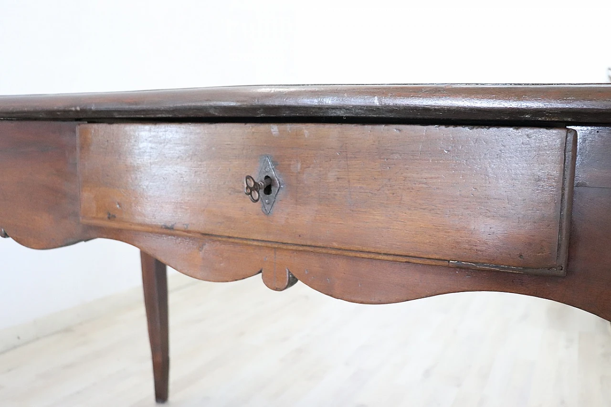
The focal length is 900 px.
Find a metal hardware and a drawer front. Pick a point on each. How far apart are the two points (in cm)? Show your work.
Metal hardware: pixel (263, 185), depth ≈ 97.6 cm
Drawer front: pixel (339, 185), depth ≈ 95.6 cm
Difference in the image plane ≈ 8.1 cm
Depth difference = 97.6 − 95.6 = 2.0 cm
Distance = √(difference in the image plane² + depth difference²) = √(8.1² + 2.0²) = 8.3 cm
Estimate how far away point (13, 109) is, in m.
1.12
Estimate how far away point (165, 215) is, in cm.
105.8
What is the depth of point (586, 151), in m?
0.87
